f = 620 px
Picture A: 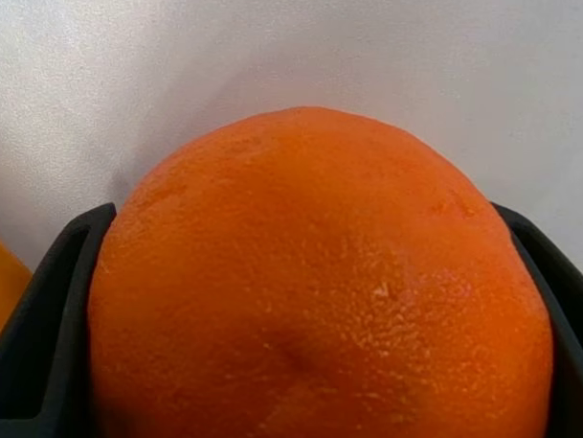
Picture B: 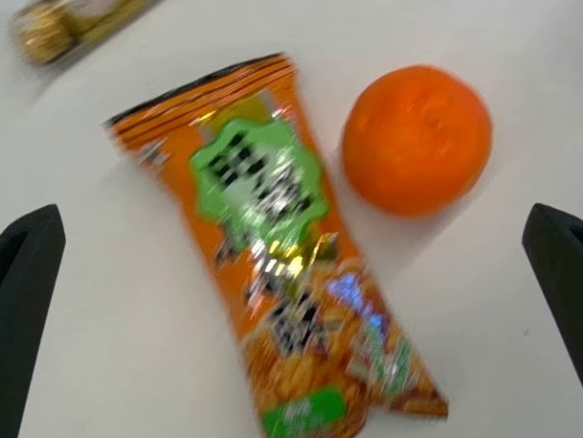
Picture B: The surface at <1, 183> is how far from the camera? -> approximately 37.4cm
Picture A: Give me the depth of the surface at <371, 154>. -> approximately 8.5cm
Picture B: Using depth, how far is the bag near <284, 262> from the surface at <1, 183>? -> approximately 19.4cm
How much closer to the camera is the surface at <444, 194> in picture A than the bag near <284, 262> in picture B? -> 22.2cm
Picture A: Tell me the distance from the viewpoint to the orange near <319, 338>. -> approximately 7.2cm
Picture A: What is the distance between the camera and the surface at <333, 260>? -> approximately 7.5cm
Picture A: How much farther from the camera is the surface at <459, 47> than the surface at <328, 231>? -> approximately 5.3cm
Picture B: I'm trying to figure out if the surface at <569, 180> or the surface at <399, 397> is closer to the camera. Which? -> the surface at <399, 397>
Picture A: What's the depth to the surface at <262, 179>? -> approximately 8.1cm
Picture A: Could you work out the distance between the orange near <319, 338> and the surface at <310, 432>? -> approximately 1.1cm
